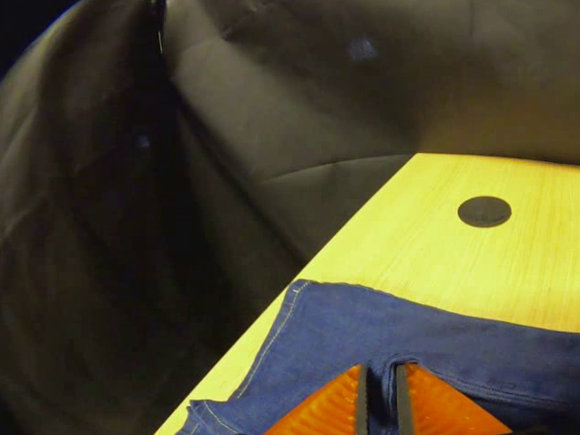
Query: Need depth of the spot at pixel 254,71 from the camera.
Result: 43.9 cm
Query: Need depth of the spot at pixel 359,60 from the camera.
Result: 32.6 cm
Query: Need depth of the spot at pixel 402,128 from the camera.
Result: 36.6 cm
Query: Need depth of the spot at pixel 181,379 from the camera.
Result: 53.1 cm
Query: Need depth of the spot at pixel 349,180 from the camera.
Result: 48.0 cm
